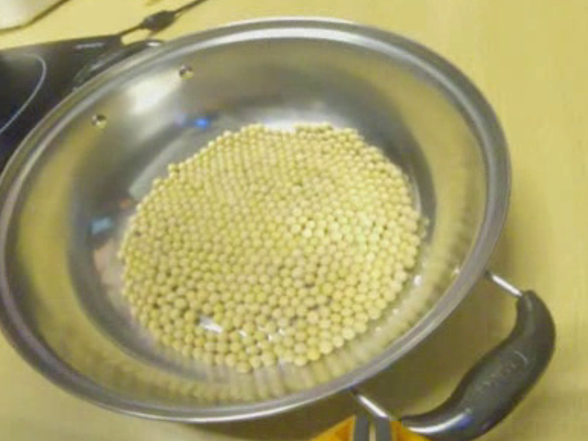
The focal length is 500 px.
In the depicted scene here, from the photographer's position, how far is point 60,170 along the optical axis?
288 millimetres

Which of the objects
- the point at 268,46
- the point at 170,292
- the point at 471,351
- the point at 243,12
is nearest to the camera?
the point at 471,351

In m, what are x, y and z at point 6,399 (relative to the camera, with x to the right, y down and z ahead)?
(-0.176, 0.116, 0.238)

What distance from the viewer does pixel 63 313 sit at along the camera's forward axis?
0.233 meters

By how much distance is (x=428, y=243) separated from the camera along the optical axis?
243 millimetres

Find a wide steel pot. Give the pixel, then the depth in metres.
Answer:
(72, 168), 0.294 metres

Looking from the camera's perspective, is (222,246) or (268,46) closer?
(222,246)

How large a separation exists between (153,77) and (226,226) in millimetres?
138

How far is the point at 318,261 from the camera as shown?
0.260m

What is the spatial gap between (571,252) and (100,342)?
0.262 meters

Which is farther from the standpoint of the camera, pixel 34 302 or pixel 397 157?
pixel 397 157

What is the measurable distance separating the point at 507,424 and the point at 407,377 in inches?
2.17

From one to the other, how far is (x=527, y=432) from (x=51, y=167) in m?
0.312

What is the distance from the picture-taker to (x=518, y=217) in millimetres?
271

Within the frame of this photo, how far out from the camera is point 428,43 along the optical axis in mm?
420

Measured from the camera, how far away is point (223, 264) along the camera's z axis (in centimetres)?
26.9

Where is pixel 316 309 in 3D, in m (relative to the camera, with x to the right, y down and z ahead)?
(0.011, 0.050, 0.241)

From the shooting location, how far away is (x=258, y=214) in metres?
0.289
